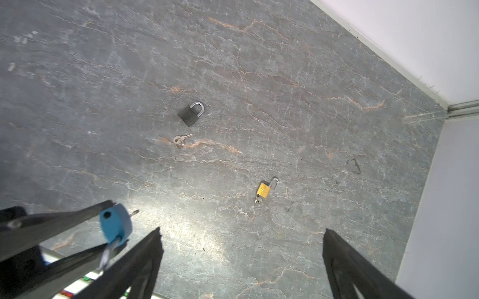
1. Need to know: does aligning with the black padlock near (190, 114) require a leftward move of the jaws? Answer yes or no.
Yes
2. Would you say the loose key near (181, 139) is less than 60 centimetres from the gripper's fingertips? Answer yes or no.
Yes
3. right of the claw: the brass padlock near (264, 189)? Answer yes or no.
Yes
